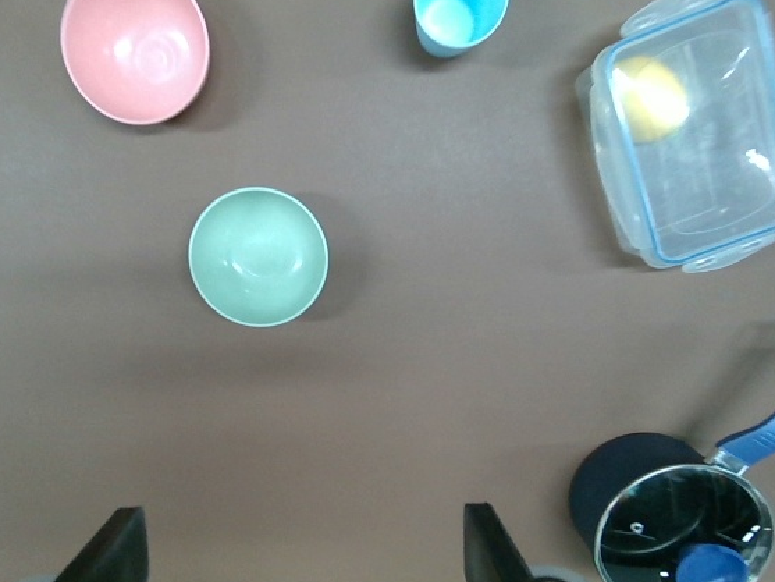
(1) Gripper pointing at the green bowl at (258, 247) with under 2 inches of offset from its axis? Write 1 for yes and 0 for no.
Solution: 0
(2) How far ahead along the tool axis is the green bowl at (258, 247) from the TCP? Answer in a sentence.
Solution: The approach depth from the fingertips to the green bowl at (258, 247) is about 41.1 centimeters.
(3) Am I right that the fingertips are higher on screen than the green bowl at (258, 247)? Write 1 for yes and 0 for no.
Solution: 0.
